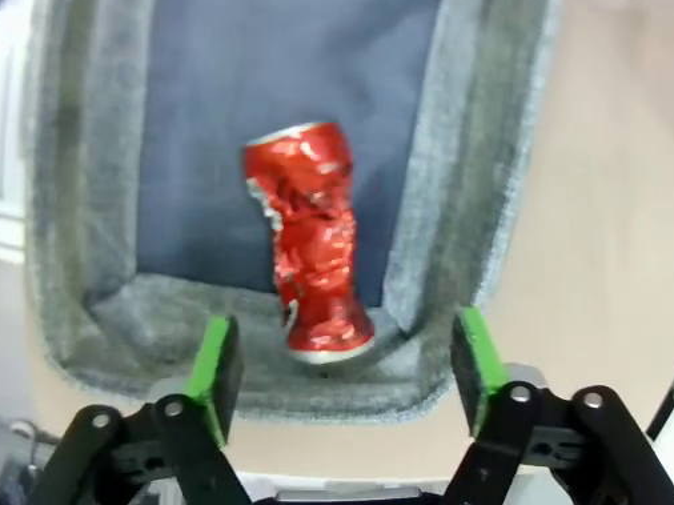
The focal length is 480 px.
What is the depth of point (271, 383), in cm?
25.8
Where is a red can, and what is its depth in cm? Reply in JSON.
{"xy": [313, 241], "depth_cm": 23.2}
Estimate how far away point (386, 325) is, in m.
0.296
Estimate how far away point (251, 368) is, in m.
0.265
